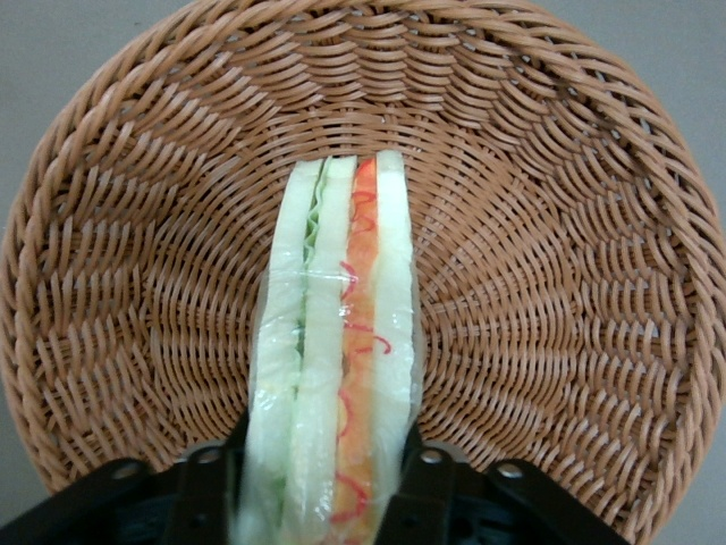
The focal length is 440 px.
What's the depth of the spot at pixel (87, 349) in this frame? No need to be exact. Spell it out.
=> twenty centimetres
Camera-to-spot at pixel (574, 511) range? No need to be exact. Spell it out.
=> nine centimetres
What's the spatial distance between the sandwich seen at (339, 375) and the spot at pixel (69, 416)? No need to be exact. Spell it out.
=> fifteen centimetres
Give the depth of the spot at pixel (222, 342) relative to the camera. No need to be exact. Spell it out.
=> twenty-two centimetres
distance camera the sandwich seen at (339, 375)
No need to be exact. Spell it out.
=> thirteen centimetres
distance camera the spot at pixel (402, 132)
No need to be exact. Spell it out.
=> twenty centimetres
